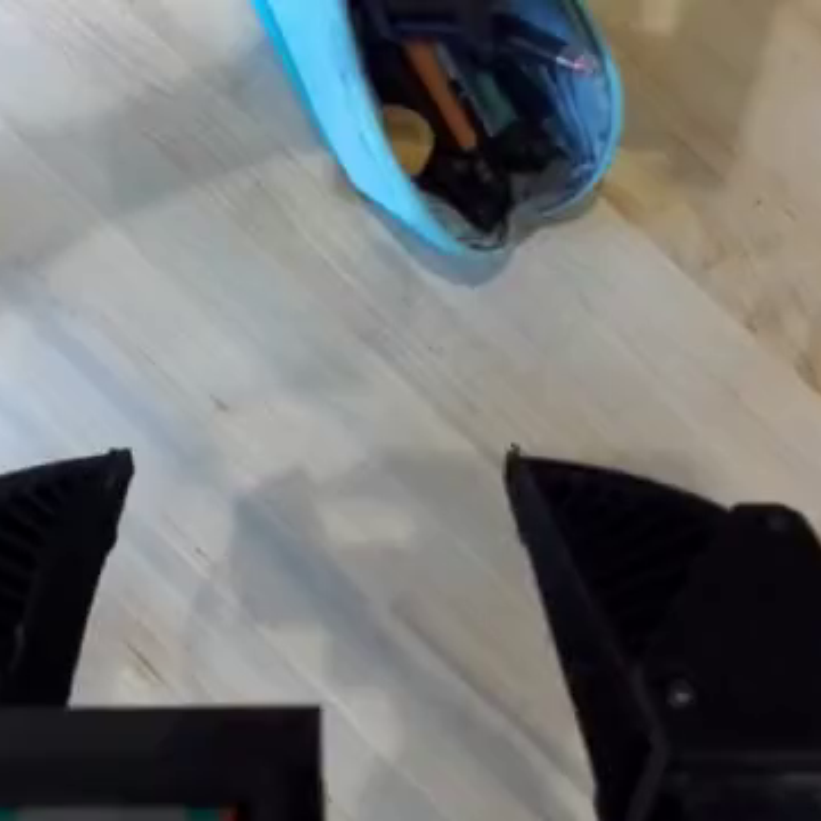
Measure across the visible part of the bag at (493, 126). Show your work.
Physical size: about 13.5 cm
Edge pixels: (318, 126), (619, 126)
Size in the image = 619 - 318 = 301 px
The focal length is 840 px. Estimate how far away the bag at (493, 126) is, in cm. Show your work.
Depth = focal length * physical size / size in the image = 840 * 13.5 / 301 = 37.7 cm
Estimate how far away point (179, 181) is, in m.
0.440
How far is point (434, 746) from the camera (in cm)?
42.3
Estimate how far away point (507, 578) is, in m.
0.422
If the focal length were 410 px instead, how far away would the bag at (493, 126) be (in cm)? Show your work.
Depth = focal length * physical size / size in the image = 410 * 13.5 / 301 = 18.4 cm
